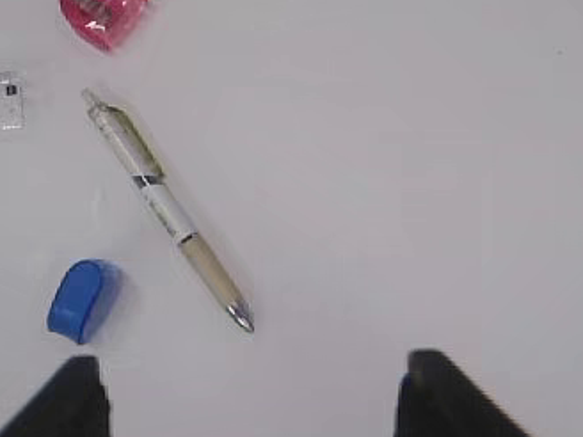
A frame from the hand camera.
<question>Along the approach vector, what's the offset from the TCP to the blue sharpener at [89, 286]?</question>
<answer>245 mm</answer>
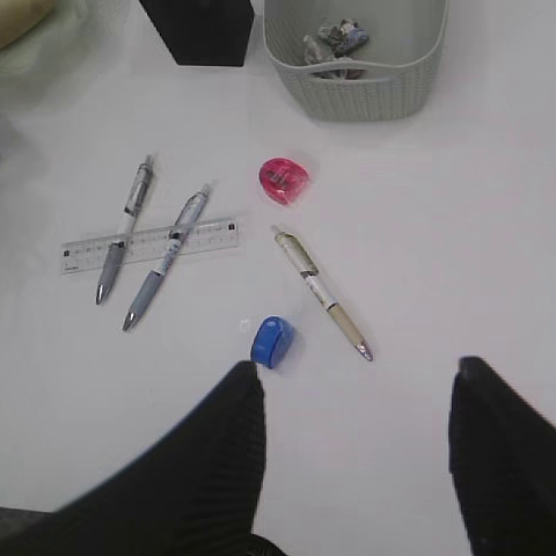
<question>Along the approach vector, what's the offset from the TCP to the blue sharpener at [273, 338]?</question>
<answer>274 mm</answer>
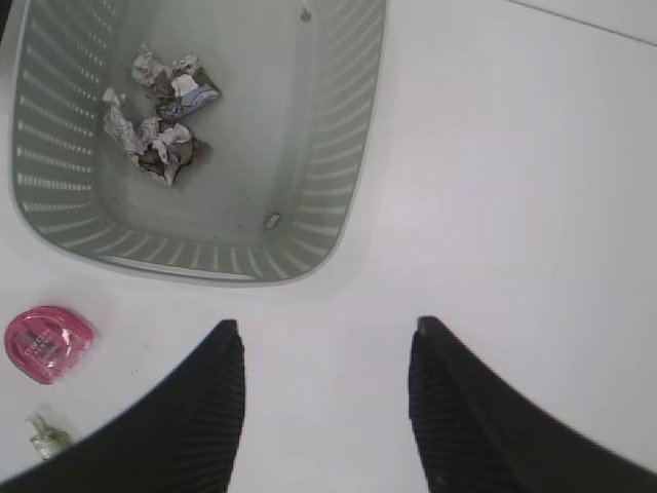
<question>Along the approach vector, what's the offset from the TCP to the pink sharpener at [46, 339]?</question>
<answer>134 mm</answer>
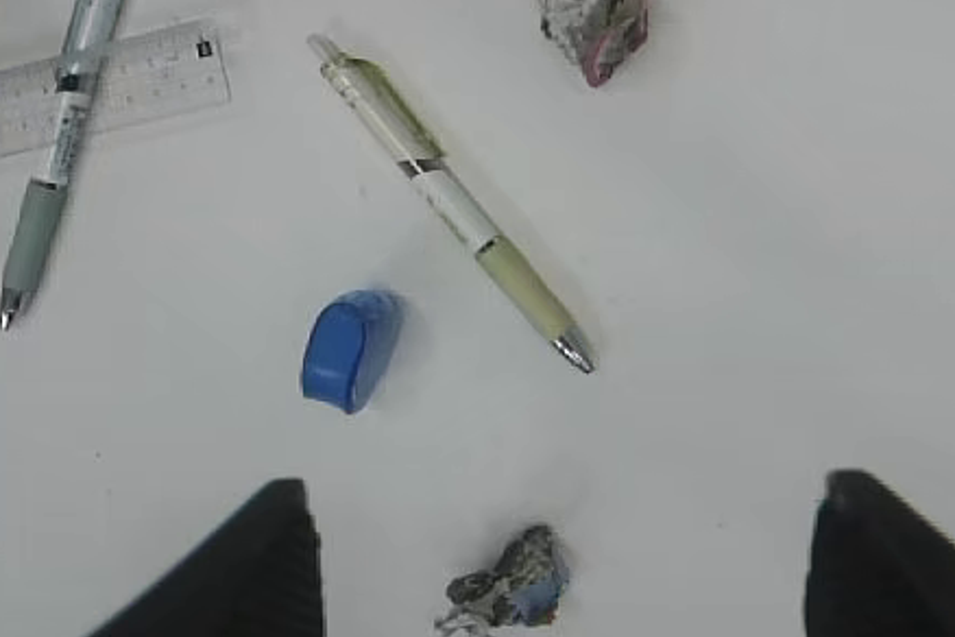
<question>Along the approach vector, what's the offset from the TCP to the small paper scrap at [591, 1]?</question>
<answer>256 mm</answer>
